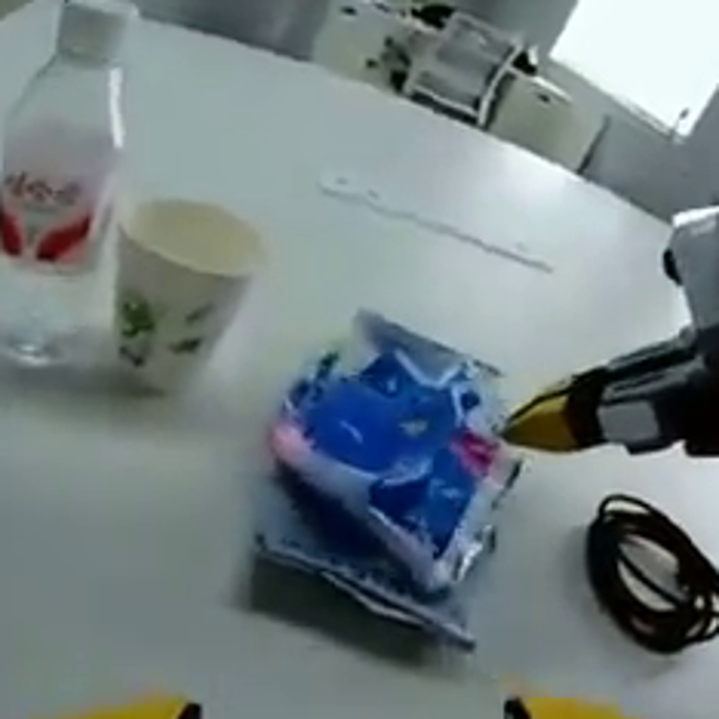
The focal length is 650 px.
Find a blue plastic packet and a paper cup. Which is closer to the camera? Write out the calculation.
Blue plastic packet: at (385, 428), depth ≈ 32.7 cm
Paper cup: at (195, 275), depth ≈ 26.3 cm
Depths: 26.3 < 32.7
Closer: paper cup
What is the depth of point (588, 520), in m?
0.39
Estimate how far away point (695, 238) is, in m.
0.26
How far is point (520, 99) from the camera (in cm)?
320.1
